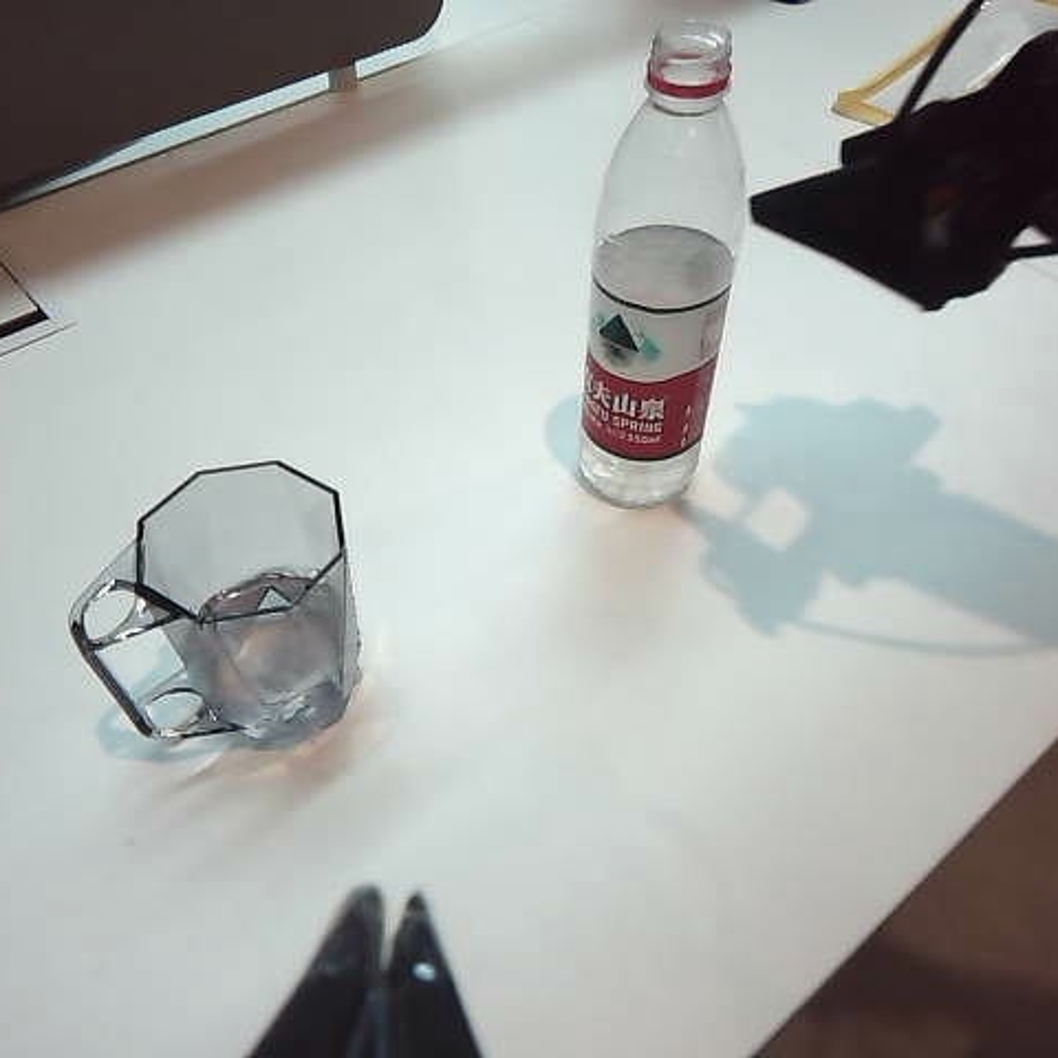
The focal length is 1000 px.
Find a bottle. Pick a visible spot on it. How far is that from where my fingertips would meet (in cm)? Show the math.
Where the fingertips would meet: at (390, 932), depth: about 9.5 cm
Bottle: at (673, 192), depth: about 40.2 cm
Forward = object depth - fingertip depth = 40.2 - 9.5 = 30.7 cm
Right of the fingertips: about 8.3 cm
Down from the fingertips: about -17.4 cm
Distance = sqrt(forward^2 + right^2 + down^2) = sqrt(30.7^2 + 8.3^2 + (-17.4)^2) = 36.3 cm
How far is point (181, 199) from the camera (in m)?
0.729
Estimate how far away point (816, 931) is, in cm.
38.1
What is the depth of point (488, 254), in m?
0.678
